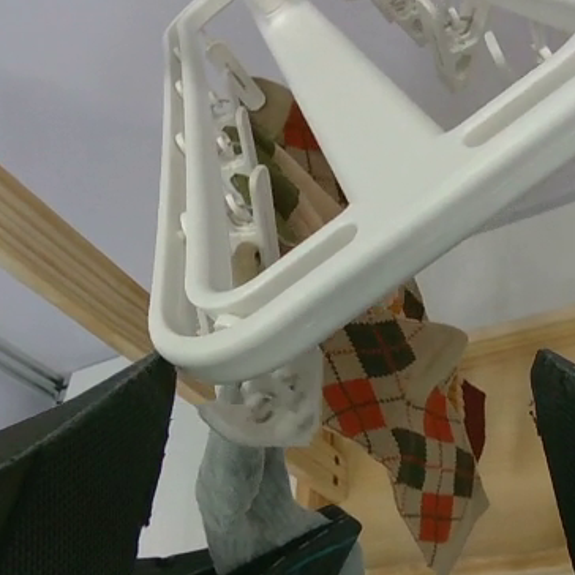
Q: Where does the grey sock seen at column 253, row 515 sit laterally compared with the fingertips?
A: Left: 38 millimeters.
